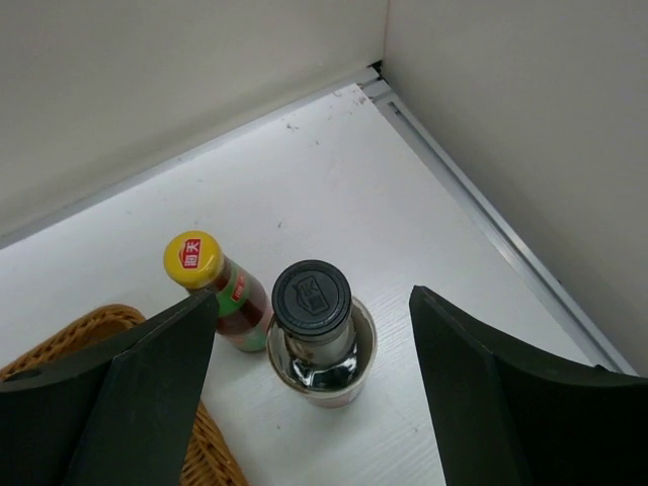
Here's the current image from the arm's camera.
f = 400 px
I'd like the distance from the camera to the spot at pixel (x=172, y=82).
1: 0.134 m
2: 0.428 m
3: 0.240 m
2
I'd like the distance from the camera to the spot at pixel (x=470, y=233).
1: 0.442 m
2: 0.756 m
1
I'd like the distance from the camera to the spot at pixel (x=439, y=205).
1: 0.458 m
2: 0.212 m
1
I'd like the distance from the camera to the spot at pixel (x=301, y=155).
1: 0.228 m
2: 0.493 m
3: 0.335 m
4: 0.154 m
2
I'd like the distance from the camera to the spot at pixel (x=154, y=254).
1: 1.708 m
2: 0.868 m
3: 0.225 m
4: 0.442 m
4
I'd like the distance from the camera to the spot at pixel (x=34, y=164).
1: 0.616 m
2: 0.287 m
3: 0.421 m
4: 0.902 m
3
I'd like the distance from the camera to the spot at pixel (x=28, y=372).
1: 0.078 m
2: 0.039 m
1
